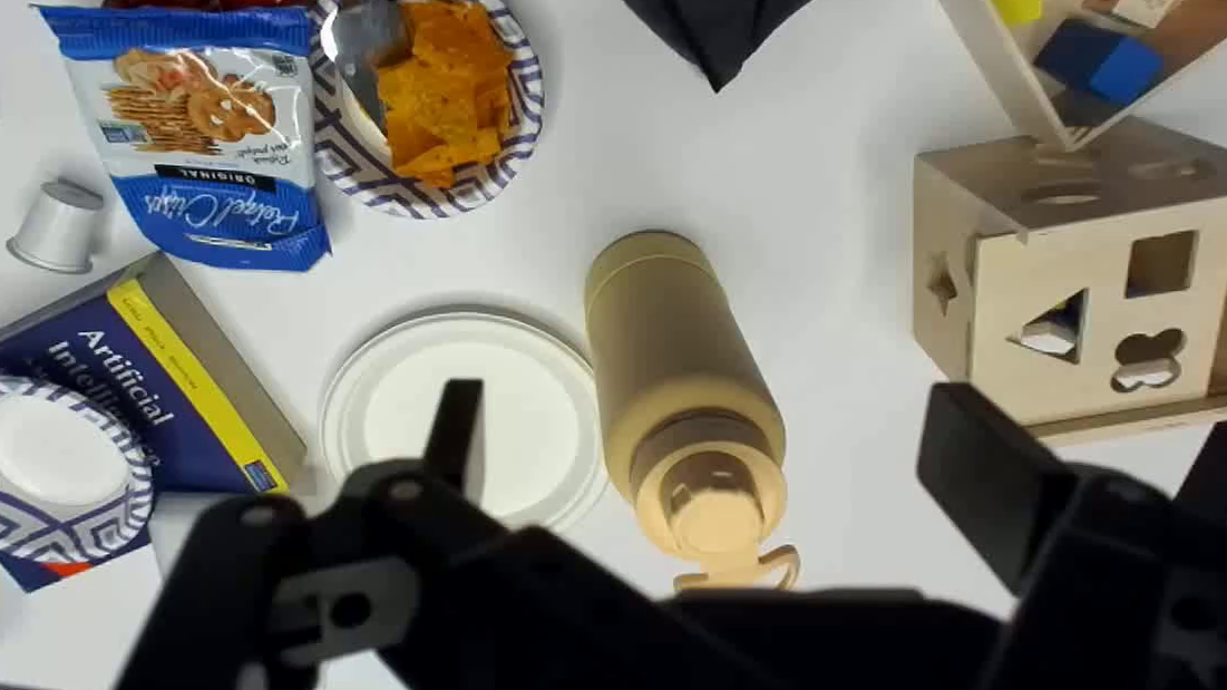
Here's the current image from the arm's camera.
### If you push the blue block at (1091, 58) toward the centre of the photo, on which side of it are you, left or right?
right

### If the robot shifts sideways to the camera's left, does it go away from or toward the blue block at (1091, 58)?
away from

